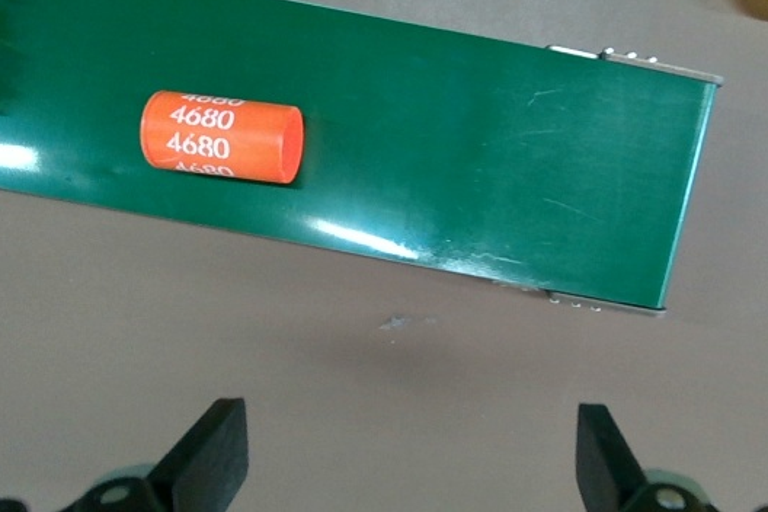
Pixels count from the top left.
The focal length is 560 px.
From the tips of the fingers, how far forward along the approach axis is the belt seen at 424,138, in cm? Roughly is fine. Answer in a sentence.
The gripper's remaining advance to be level with the belt seen at 424,138 is 20cm.
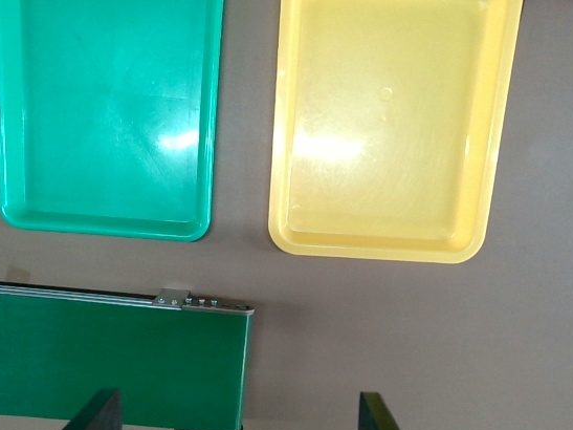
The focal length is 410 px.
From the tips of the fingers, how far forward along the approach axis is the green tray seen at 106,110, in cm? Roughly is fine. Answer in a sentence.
The gripper's remaining advance to be level with the green tray seen at 106,110 is 34cm.
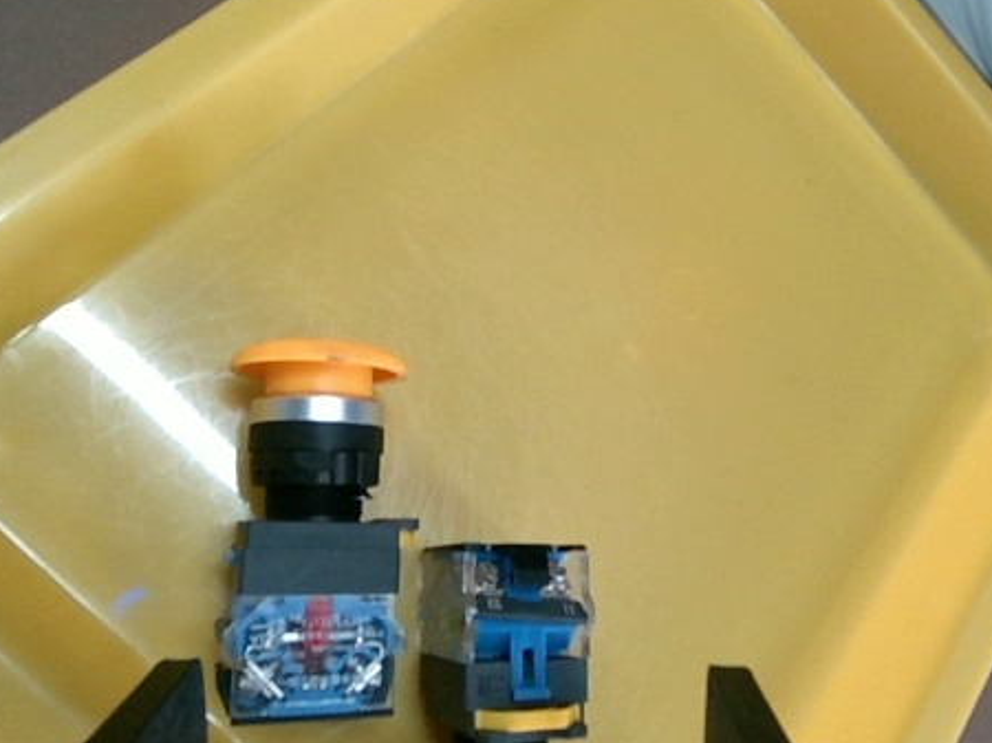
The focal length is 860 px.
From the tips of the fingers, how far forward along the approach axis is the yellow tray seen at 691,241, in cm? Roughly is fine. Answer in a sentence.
The gripper's remaining advance to be level with the yellow tray seen at 691,241 is 11cm.
